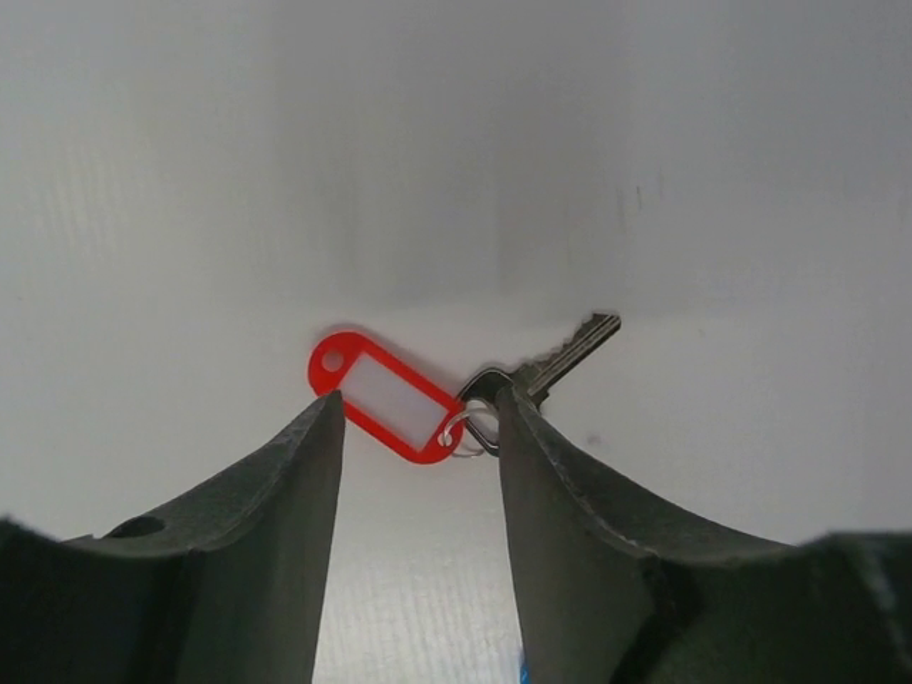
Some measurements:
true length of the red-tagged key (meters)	0.051
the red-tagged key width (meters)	0.023
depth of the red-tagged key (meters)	0.183
